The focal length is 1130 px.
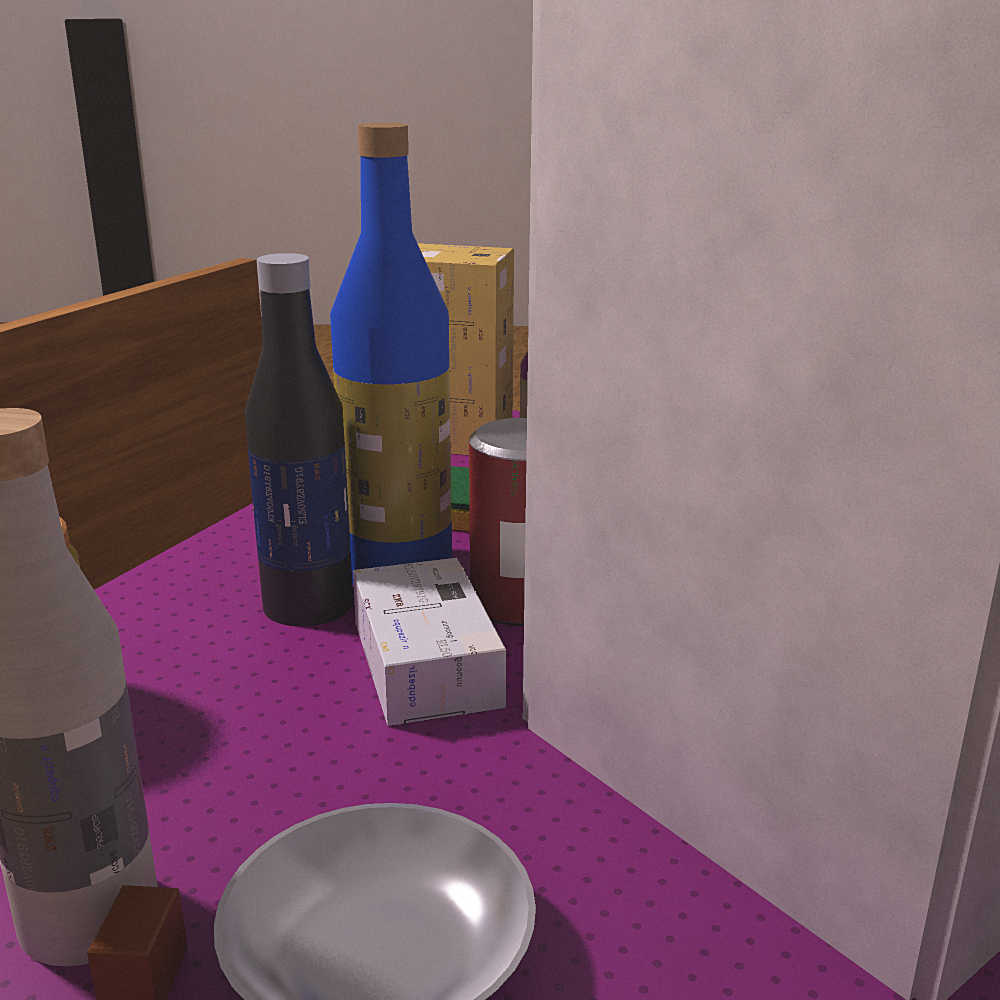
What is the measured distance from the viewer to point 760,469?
448mm

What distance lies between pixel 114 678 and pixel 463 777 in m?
0.209

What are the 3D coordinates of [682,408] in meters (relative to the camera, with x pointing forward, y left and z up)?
(0.473, -0.076, 0.038)

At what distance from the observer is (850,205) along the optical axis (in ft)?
1.268

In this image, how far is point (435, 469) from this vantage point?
2.441ft

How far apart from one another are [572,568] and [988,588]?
8.65 inches

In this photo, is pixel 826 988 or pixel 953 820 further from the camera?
pixel 826 988

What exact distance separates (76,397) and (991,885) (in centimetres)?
86.4

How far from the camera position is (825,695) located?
1.480 feet

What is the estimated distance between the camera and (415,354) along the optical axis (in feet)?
2.307

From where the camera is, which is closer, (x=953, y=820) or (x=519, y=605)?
(x=953, y=820)

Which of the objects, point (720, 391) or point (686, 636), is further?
point (686, 636)

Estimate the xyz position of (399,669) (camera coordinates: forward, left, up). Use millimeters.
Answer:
(616, 55, -92)

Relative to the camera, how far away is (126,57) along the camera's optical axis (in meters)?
3.619

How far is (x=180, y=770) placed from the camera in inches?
23.33

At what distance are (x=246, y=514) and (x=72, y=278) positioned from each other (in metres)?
3.425

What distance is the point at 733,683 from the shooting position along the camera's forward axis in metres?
0.491
